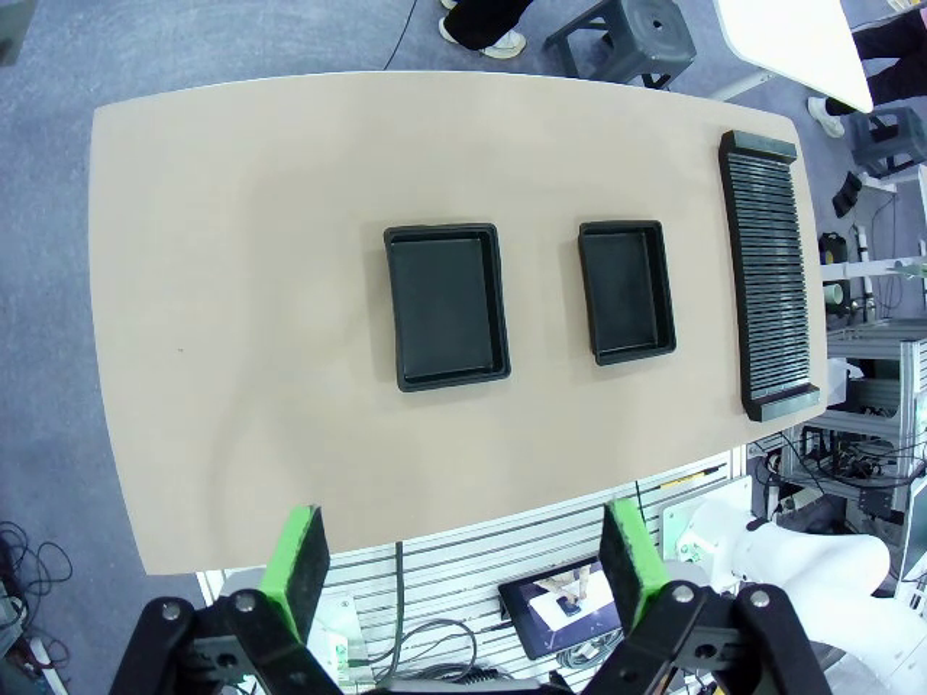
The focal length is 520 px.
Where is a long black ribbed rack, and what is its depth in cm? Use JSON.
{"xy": [777, 390], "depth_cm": 78.8}
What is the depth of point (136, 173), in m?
0.514
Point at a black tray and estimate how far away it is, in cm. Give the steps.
Pixel: (445, 281)
Opposite edges: (440, 226), (454, 383)
Size in pixels = √((454 - 440)² + (383 - 226)²) = 158 px
Actual size ≈ 18.8 cm
Distance = focal length · actual size / size in pixels = 520 · 18.8 / 158 = 61.9 cm
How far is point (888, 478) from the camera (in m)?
1.376
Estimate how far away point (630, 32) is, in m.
1.252
